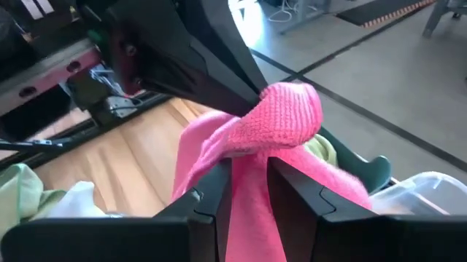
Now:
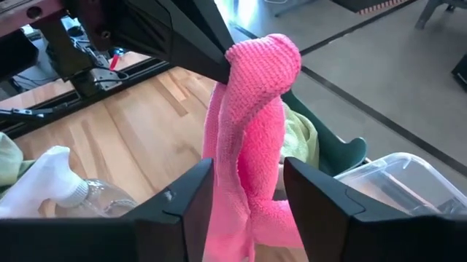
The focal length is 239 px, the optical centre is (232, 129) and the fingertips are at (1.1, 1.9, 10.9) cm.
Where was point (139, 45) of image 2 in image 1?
[168, 88]
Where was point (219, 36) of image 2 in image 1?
[252, 77]
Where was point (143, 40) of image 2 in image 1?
[173, 84]
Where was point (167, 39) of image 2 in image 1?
[199, 83]
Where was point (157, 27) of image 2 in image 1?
[192, 73]
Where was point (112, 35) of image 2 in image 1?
[143, 80]
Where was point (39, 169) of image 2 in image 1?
[65, 206]
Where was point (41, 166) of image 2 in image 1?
[68, 203]
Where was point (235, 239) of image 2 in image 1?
out of view
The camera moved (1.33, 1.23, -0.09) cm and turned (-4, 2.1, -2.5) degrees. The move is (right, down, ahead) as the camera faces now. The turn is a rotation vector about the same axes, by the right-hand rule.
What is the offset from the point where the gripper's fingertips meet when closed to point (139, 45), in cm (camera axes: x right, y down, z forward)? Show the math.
Same point in image 1: (168, 88)
Lens distortion: small
Without the rotation = (168, 88) rotated by (4, -2.1, 2.5) degrees = (160, 67)
Disparity in y = 67 - 45 = 22 px
Pixels from centre = 67 - 129 = -62 px
Depth = (focal length * move down - pixels from centre * move ahead) / disparity = (239 * 1.23 - (-62) * (-0.09)) / 22 = (293.97 - 5.58) / 22 = 288.39 / 22 = 13.1 cm
Right of the camera = (x - centre x) * depth / focal length = (139 - 232) * 13.1 / 239 = -5.1 cm
Down from the camera = (y - centre y) * depth / focal length = (45 - 129) * 13.1 / 239 = -4.6 cm
From the fingertips = (right, down, depth) - fingertips = (-5.1, -4.6, 13.1) - (1.1, 1.9, 10.9) = (-6.2, -6.5, 2.2) cm
Between the fingers? no
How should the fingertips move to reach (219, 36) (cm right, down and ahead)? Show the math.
Same point in image 1: (252, 77)
Lens distortion: small
Without the rotation = (252, 77) rotated by (4, -2.1, 2.5) degrees = (246, 60)
Disparity in x = 246 - 219 = 27 px
Pixels from centre = 246 - 232 = 14 px
Depth = (focal length * move right - pixels from centre * move ahead) / disparity = (239 * 1.33 - 14 * (-0.09)) / 27 = (317.87 - (-1.26)) / 27 = 319.13 / 27 = 11.8 cm
Right of the camera = (x - centre x) * depth / focal length = (219 - 232) * 11.8 / 239 = -0.6 cm
Down from the camera = (y - centre y) * depth / focal length = (36 - 129) * 11.8 / 239 = -4.6 cm
From the fingertips = (right, down, depth) - fingertips = (-0.6, -4.6, 11.8) - (1.1, 1.9, 10.9) = (-1.7, -6.5, 0.9) cm
Between the fingers? no
